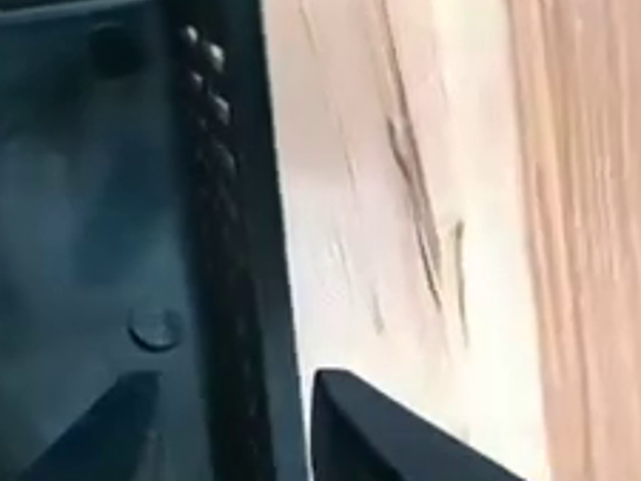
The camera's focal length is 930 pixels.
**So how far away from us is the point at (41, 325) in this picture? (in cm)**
17.9 cm.

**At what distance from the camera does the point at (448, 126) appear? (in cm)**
17.7 cm.

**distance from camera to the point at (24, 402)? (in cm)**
18.4 cm.

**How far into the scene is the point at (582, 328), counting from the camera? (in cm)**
19.3 cm.

